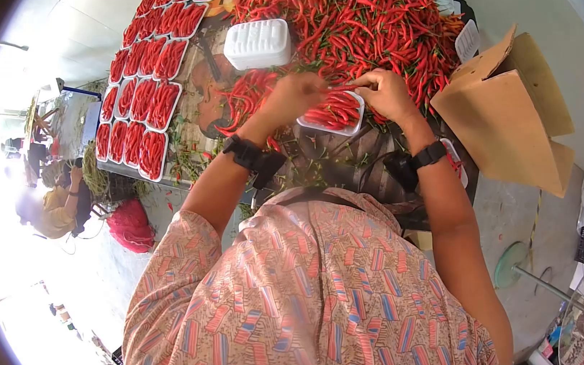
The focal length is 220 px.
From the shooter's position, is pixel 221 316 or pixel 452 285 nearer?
pixel 221 316

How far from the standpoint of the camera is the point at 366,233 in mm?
222

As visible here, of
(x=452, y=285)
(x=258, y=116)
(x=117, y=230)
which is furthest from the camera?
(x=117, y=230)

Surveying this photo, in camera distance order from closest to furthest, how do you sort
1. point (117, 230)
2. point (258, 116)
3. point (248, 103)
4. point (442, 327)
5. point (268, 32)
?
point (442, 327) → point (258, 116) → point (268, 32) → point (248, 103) → point (117, 230)

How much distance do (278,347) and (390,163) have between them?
30.3 centimetres

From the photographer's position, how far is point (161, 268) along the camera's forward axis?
0.195 meters

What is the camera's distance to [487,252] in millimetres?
1095

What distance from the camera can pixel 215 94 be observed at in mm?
485

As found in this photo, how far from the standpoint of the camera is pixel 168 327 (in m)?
0.128

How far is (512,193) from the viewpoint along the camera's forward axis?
3.555 ft

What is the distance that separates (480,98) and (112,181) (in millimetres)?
1817

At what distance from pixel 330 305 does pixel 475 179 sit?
1.736 ft

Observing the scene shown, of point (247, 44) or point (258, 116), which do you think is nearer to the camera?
point (258, 116)

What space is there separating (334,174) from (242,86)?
28.3 centimetres

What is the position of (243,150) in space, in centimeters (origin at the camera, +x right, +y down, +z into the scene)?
(-7.0, -4.6, 31.3)

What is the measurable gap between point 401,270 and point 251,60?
18.05 inches

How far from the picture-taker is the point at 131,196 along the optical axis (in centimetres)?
124.7

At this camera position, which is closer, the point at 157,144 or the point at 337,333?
the point at 337,333

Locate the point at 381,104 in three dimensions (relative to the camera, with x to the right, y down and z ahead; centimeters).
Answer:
(13.5, -11.8, 30.1)

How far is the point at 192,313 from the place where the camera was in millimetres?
139

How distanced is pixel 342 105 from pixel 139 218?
144.9 cm

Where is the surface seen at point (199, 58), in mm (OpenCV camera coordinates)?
(-250, -324, 481)

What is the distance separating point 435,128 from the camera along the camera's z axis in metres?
0.427
